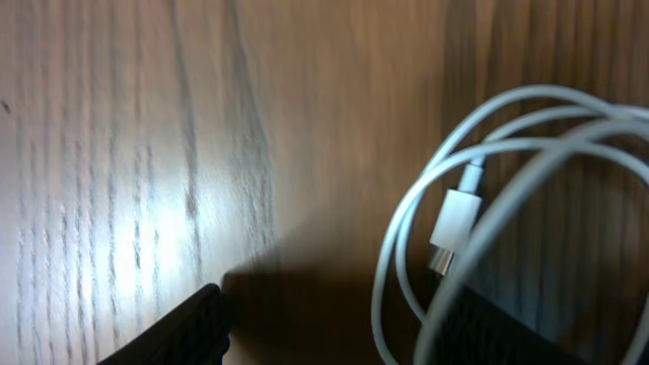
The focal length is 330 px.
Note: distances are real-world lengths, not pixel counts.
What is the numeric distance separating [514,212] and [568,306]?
0.034 m

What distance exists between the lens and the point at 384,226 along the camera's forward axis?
0.325 ft

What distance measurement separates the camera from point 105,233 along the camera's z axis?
0.099 meters

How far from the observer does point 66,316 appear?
10.0 centimetres

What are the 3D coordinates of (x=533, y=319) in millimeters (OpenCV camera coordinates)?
(63, 42, 99)

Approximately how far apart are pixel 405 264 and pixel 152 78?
0.308 feet

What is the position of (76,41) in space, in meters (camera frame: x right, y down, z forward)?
(-0.075, -0.043, 0.097)

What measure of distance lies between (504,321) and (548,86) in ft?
0.233

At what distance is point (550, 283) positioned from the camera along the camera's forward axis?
0.324 ft

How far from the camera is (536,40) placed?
9.7cm

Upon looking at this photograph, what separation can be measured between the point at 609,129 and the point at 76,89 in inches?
6.24

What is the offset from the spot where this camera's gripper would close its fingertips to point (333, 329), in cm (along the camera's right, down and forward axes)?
(0.3, 1.1, 0.4)

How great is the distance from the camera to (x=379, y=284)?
9.9 centimetres

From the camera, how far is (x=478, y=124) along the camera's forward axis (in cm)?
9.8

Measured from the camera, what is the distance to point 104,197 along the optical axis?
9.8 centimetres

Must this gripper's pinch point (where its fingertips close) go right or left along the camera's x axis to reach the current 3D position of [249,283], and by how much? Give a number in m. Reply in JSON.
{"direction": "left", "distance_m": 0.022}

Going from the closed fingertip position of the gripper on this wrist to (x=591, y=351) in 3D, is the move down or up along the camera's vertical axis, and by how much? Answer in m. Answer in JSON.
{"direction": "down", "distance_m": 0.018}

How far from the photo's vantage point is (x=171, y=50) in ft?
0.320

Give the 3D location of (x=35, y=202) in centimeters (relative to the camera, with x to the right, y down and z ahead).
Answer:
(-8.8, 0.6, 9.9)

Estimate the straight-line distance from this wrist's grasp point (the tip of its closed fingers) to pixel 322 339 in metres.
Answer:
0.014

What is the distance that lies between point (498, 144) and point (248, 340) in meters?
0.095

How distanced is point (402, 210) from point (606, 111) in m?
0.067
